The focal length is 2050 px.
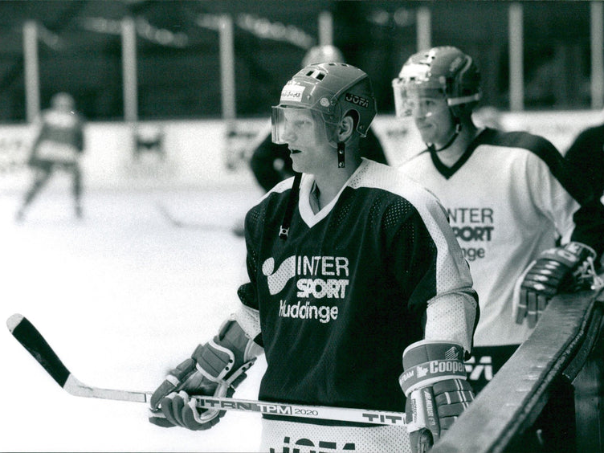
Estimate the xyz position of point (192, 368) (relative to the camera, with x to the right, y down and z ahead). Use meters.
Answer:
(-0.23, 0.30, 4.30)

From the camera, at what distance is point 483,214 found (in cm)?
607

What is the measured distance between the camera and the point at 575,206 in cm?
585

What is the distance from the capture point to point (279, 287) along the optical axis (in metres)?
3.92

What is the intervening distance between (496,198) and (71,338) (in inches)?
171

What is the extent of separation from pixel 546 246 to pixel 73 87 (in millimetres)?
24276

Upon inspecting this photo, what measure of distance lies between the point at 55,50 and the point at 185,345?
20752 mm

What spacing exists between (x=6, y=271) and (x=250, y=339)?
11.0 m

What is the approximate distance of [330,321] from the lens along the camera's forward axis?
12.3ft

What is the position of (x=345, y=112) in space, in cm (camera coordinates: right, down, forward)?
(8, -22, 387)

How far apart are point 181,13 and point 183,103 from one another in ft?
5.48

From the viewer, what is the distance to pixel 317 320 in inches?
148

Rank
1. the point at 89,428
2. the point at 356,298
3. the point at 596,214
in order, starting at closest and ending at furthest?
the point at 356,298 < the point at 596,214 < the point at 89,428

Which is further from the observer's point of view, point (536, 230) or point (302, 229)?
point (536, 230)

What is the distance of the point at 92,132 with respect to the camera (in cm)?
2910

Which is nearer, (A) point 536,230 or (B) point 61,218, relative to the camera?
(A) point 536,230

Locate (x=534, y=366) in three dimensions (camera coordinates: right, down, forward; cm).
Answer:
(36, 22, 320)

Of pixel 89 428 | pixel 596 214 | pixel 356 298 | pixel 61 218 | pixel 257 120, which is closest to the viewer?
pixel 356 298

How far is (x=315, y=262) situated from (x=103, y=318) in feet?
25.0

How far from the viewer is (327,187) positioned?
12.8ft

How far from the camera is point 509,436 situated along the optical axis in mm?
2399

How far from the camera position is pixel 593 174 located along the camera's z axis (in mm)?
7823
